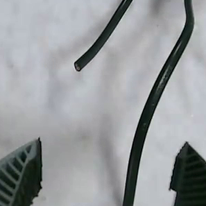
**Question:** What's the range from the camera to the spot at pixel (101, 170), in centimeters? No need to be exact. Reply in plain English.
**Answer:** The depth is 15 cm.

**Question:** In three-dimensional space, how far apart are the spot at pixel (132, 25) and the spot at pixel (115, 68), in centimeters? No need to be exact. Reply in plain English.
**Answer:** Just about 2 cm.

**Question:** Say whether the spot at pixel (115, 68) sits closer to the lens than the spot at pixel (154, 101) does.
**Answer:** No.

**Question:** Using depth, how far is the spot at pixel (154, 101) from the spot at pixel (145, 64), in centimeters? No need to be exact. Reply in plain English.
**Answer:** 3 cm

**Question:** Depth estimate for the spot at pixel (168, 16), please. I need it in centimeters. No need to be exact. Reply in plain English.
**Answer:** It's about 16 cm away.

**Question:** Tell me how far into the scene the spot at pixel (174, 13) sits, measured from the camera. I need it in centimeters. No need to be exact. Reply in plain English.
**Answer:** I'd estimate 16 cm.

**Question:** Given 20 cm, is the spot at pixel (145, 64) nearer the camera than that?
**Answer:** Yes.

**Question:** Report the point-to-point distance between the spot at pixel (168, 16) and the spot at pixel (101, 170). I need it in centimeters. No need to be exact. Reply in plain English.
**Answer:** About 8 cm.

